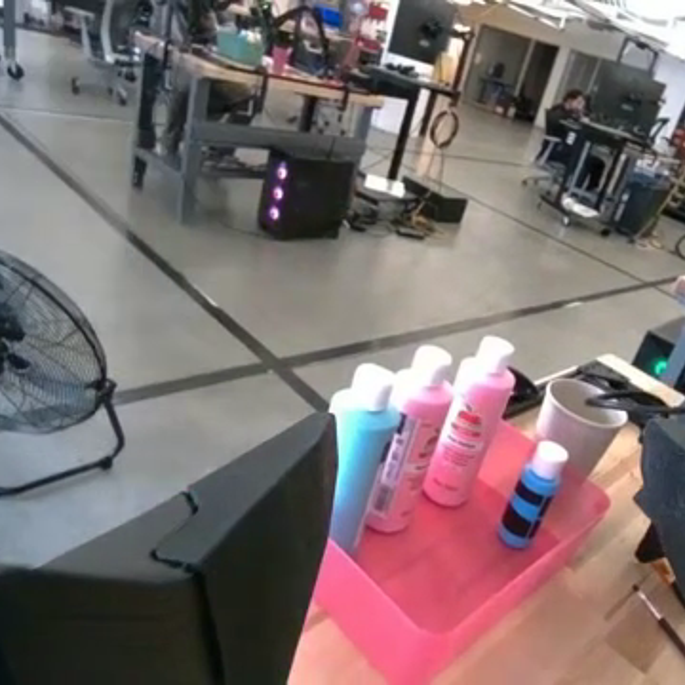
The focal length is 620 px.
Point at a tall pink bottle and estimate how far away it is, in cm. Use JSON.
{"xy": [482, 379], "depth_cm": 52.0}
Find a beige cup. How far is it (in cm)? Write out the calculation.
Pixel: (575, 425)
Endpoints: (544, 400), (607, 446)
Size in pixels = √((607 - 544)² + (446 - 400)²) = 78 px
Physical size ≈ 7.3 cm
Distance from the camera = focal length × physical size / size in pixels = 620 × 7.3 / 78 = 58.0 cm
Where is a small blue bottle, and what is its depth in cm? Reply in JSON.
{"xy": [537, 484], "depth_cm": 52.2}
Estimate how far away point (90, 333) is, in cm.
136.3
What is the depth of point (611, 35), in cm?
527.2
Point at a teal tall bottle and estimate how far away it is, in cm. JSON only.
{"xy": [368, 419], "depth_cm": 41.5}
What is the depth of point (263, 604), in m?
0.074
